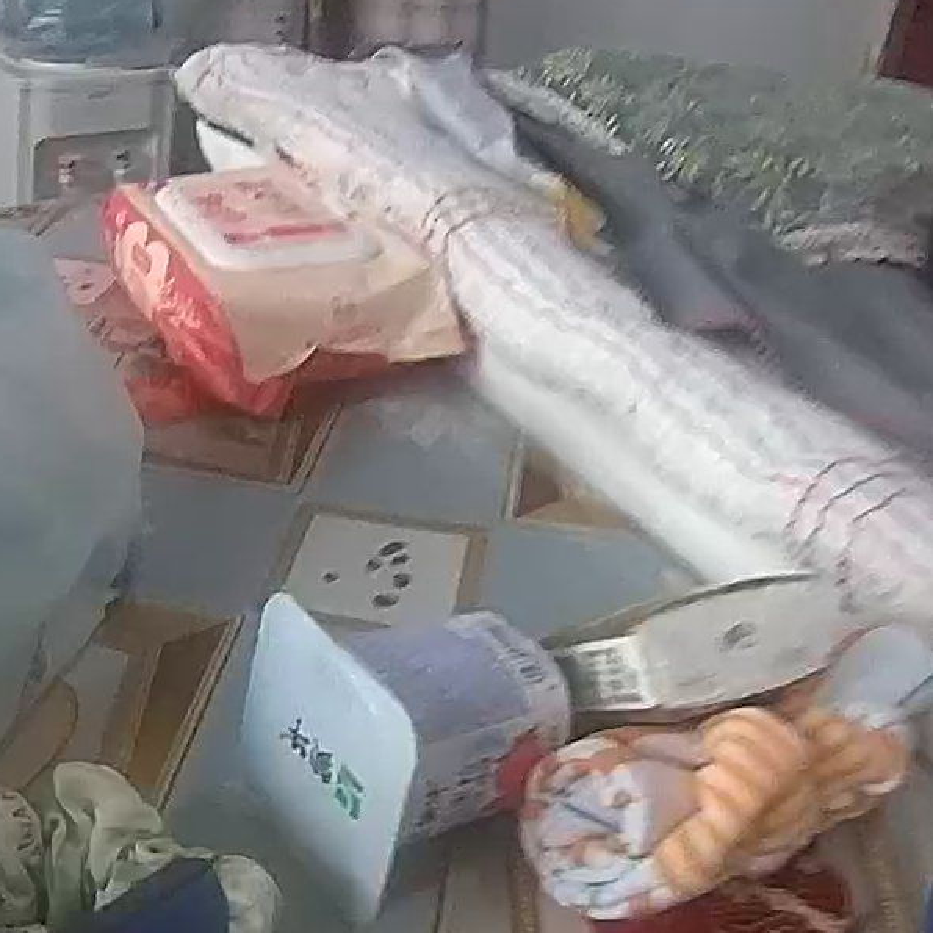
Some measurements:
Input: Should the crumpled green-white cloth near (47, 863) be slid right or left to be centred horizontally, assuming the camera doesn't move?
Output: Right.
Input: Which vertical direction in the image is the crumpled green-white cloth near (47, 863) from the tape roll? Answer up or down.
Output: Down.
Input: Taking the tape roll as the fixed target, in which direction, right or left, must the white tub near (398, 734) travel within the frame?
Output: Right.
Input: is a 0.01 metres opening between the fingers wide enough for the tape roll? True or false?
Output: False.
